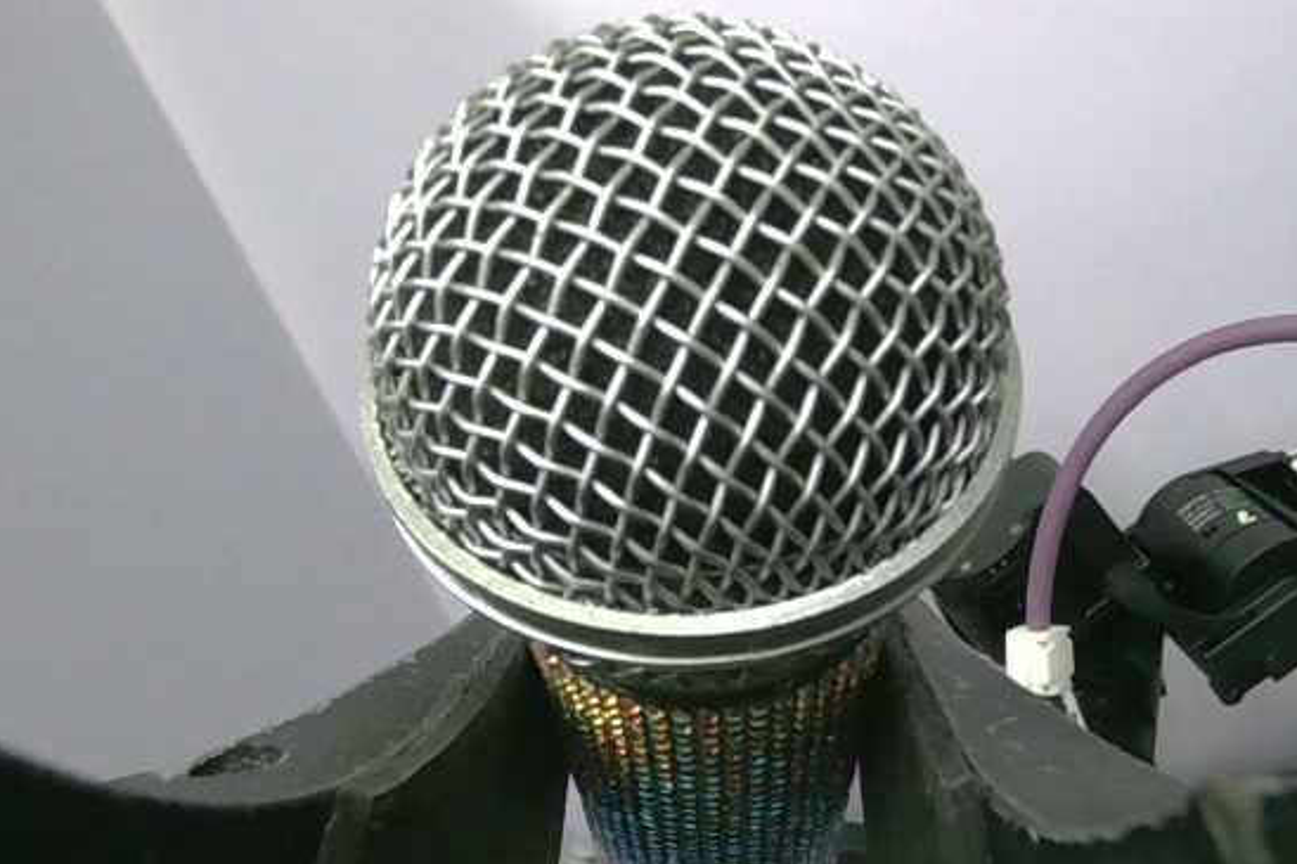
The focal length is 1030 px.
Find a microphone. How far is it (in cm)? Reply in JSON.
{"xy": [692, 394], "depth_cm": 7.0}
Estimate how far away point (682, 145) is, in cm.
7.1
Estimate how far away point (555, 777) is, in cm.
12.3
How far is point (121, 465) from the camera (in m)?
0.653
